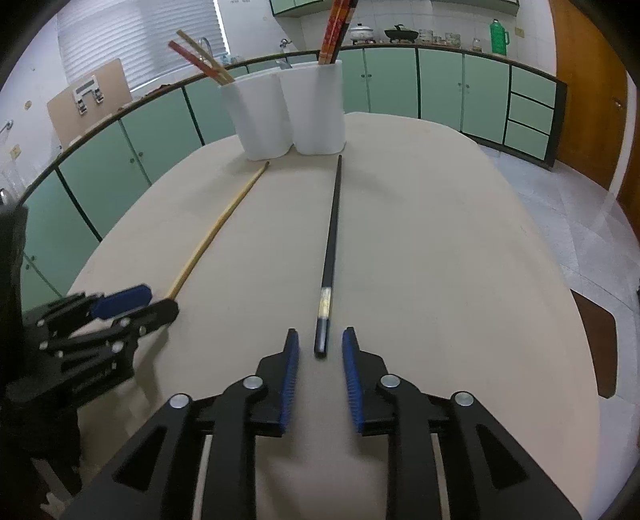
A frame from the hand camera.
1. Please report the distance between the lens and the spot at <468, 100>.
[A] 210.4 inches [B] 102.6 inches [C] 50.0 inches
C
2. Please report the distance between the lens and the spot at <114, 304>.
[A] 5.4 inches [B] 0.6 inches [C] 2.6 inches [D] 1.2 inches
A
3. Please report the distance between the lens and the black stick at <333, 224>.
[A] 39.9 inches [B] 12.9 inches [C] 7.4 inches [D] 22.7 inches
C
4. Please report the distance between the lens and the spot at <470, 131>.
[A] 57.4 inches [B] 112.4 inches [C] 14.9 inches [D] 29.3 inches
A
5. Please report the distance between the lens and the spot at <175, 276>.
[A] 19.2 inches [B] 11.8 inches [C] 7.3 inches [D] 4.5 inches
C
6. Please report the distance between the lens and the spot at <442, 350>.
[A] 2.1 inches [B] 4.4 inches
B
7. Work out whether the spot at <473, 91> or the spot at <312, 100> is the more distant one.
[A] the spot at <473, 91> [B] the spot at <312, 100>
A
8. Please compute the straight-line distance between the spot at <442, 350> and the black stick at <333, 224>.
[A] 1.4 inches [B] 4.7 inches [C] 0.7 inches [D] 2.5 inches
B
